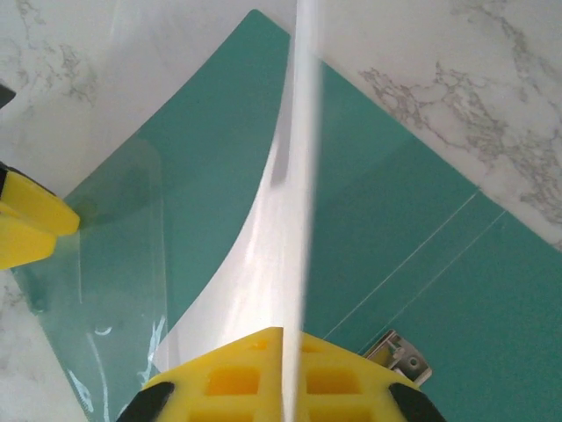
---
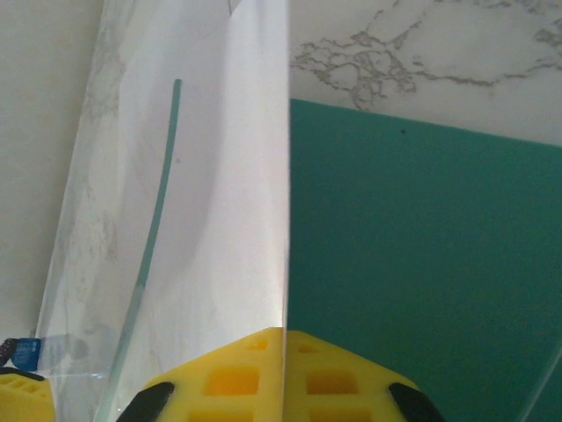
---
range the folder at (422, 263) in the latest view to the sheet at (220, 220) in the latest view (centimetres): 11.0
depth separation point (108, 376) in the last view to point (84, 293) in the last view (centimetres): 10.6
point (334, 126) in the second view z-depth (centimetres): 12.4
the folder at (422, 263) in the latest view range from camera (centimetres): 9.4
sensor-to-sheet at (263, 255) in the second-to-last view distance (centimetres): 24.7
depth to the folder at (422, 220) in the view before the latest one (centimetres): 23.1
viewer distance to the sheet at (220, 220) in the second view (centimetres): 17.9
